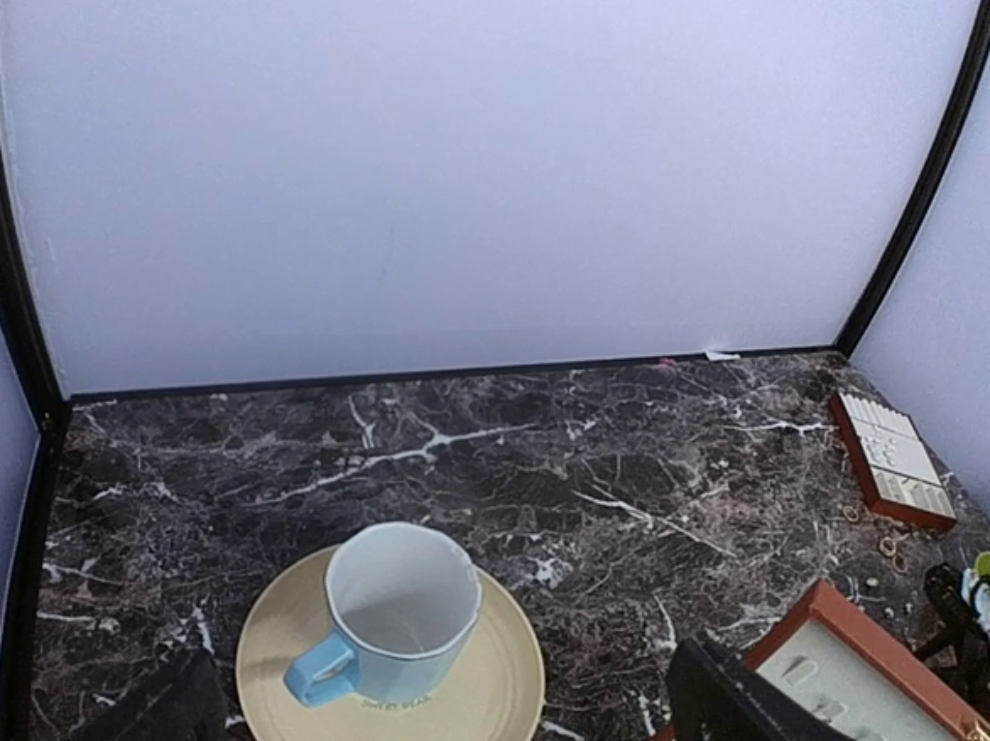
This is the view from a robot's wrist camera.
Tell me how much farther the gripper must advance to line up with the mug at <402, 583>. Report lengths in cm. Just the number.
19
Which way is the mug at <402, 583>, left or right of the gripper jaws?
left
Along the gripper's pointing direction, how far is the fingertip plane from the beige saucer at <467, 731> (cm)? Just the number.
14
